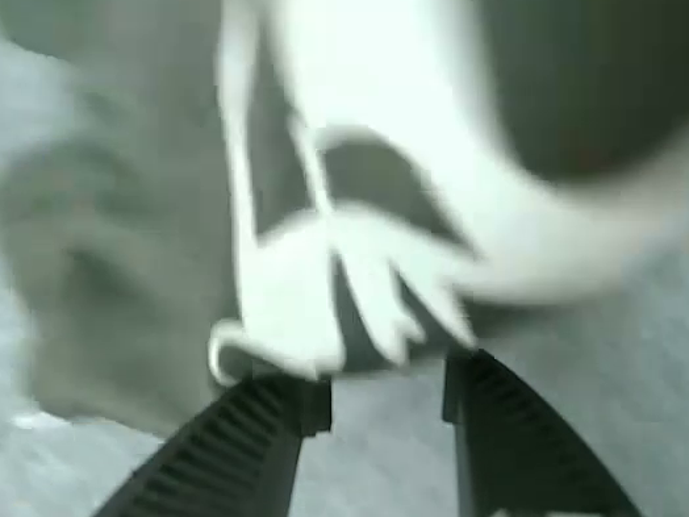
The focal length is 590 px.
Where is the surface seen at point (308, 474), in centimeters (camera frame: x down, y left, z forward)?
(6.9, 1.1, 19.0)

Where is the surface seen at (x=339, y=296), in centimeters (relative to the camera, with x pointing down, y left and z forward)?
(0.9, 0.1, 13.2)

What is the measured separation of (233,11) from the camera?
0.157 metres

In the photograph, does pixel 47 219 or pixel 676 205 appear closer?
pixel 676 205

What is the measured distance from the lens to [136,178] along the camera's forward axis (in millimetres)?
174

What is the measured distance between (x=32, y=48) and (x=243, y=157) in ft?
0.248

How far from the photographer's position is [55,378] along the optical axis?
0.187 meters

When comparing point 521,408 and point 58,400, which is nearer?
point 521,408

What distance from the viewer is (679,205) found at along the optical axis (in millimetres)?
163

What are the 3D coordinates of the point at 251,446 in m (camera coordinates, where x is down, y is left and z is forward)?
(0.031, 0.015, 0.099)

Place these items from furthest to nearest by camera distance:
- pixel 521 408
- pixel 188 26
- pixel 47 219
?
pixel 47 219 → pixel 188 26 → pixel 521 408

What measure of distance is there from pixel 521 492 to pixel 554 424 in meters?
0.019

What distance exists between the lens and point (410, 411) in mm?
182

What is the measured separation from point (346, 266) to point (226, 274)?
54 millimetres

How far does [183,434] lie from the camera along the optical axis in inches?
3.96

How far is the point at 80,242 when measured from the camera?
0.585ft

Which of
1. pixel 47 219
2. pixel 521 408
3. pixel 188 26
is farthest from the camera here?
pixel 47 219

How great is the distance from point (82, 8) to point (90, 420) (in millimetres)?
124

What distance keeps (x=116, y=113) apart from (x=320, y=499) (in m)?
0.132

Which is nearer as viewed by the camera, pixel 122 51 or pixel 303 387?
pixel 303 387

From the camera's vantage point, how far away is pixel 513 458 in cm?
9.3

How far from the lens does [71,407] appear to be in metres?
0.190

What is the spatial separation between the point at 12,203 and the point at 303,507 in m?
0.133
